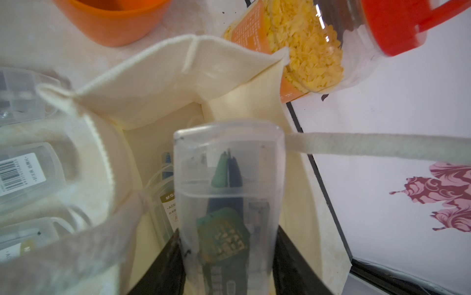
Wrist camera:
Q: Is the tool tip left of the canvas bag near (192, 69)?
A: No.
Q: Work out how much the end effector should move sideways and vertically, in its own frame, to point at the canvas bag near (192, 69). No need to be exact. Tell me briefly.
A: Shift 2 cm to the left and 8 cm up.
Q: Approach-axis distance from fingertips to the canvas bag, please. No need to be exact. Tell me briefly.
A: I'd say 5 cm.
